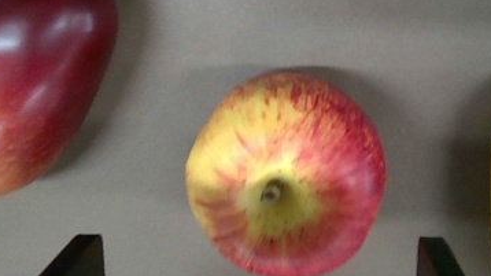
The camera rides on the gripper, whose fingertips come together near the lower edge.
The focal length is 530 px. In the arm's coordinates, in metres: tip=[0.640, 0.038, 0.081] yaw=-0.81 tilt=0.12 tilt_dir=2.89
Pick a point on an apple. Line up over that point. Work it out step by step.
Apple: pixel (284, 168)
Going straight down, the gripper lands at: (269, 236)
Gap right in the picture ≈ 0.006 m
Gap up in the picture ≈ 0.024 m
Picture right, in the arm's axes = (cos(yaw), sin(yaw)) = (cos(-0.81), sin(-0.81)) = (0.689, -0.724)
Picture up, in the arm's axes = (-sin(yaw), cos(yaw)) = (0.724, 0.689)
Move = gap right * picture right + gap up * picture up = 0.006 * (0.689, -0.724) + 0.024 * (0.724, 0.689) = (0.022, 0.012) m
Goal = tip + move = (0.640, 0.038) + (0.022, 0.012) = (0.662, 0.050) m
Length of the move = sqrt(0.022^2 + 0.012^2) = 0.025 m
Lined up before moving (within 0.02 m)? 0.025 >= 0.02, so no
